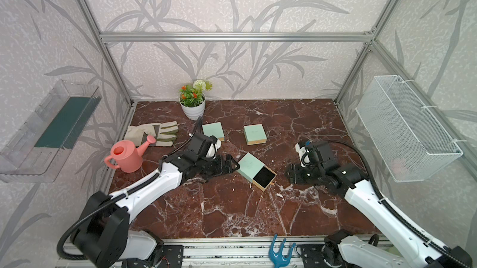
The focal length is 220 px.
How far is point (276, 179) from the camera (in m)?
0.935
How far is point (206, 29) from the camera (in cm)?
95.8
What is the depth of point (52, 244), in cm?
72.5
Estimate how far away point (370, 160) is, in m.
1.019
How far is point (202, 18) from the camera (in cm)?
92.3
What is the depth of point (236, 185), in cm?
91.9
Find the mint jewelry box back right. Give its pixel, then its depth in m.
(255, 134), 1.055 m
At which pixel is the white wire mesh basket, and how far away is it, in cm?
(414, 143), 63.4 cm
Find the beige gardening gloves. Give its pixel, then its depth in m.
(165, 133), 1.084 m
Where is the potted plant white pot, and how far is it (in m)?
(197, 112), 1.100 m
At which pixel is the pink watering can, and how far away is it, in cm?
(125, 155), 87.9 cm
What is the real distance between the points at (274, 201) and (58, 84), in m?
0.907
